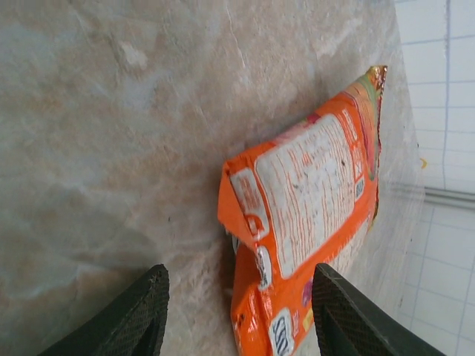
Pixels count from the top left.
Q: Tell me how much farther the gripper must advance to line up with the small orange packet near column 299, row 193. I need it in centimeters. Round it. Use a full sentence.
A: The axial distance from the jaws to the small orange packet near column 299, row 193 is 4cm.
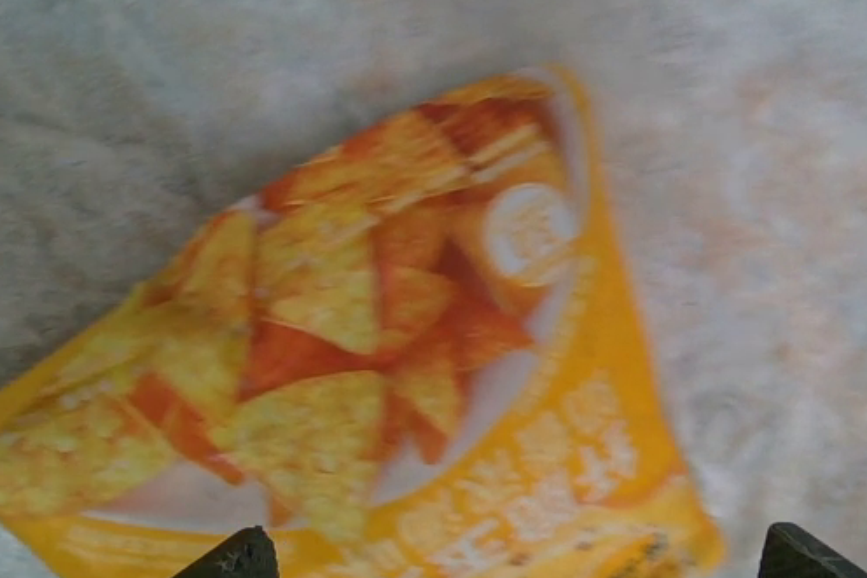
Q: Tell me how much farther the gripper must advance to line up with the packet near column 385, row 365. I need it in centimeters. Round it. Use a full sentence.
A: The axial distance from the jaws to the packet near column 385, row 365 is 4cm.
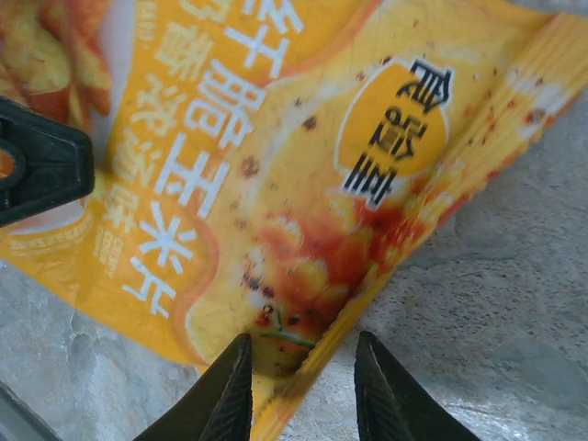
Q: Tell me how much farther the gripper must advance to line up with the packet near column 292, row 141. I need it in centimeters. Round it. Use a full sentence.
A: The axial distance from the jaws to the packet near column 292, row 141 is 2cm.
